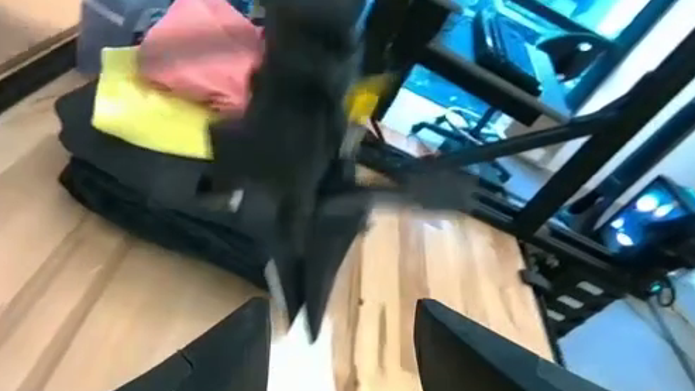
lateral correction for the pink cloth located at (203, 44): Left: 95 mm
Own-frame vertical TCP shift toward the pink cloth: Up
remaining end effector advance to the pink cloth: 319 mm
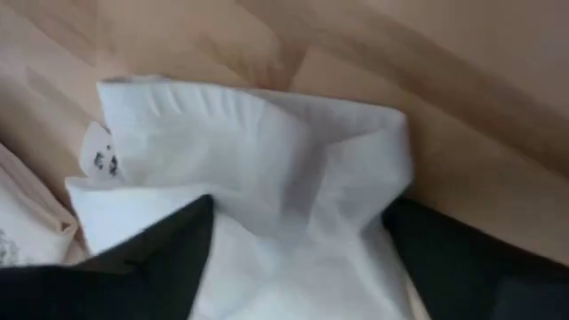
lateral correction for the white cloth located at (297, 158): Left: 5 mm
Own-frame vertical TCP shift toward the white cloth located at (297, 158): Up
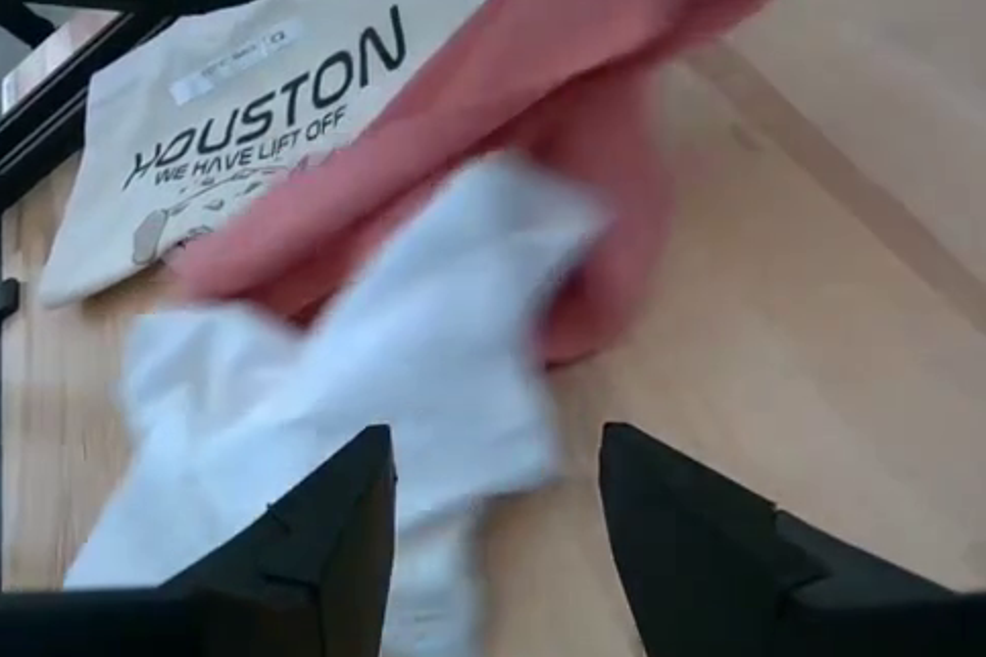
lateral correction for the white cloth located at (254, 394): Left: 76 mm
